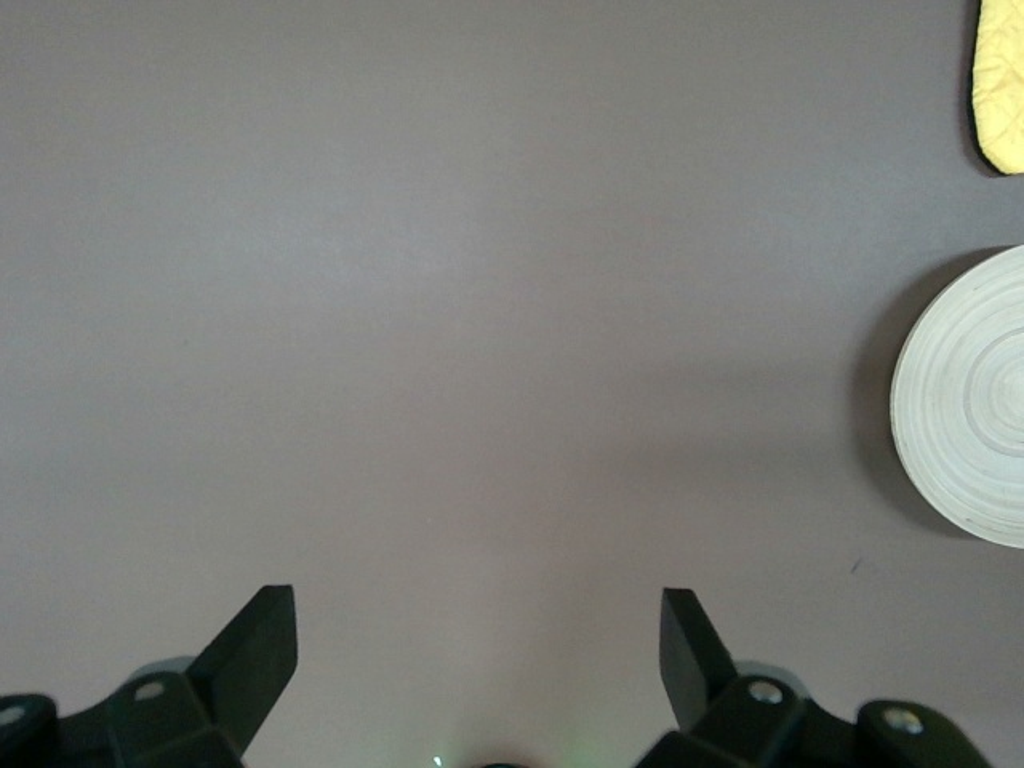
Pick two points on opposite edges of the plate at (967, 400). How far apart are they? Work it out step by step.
Actual size ≈ 24.5 cm
Edges: (955, 279), (955, 525)
Size in pixels = 525 - 279 = 246 px
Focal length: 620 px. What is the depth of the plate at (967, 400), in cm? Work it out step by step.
Depth = focal length × actual size / size in pixels = 620 × 24.5 / 246 = 61.7 cm
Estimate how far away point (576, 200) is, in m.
0.616
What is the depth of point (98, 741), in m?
0.099
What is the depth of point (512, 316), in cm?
63.7
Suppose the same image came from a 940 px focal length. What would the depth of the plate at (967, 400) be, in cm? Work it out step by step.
Depth = focal length × actual size / size in pixels = 940 × 24.5 / 246 = 93.6 cm
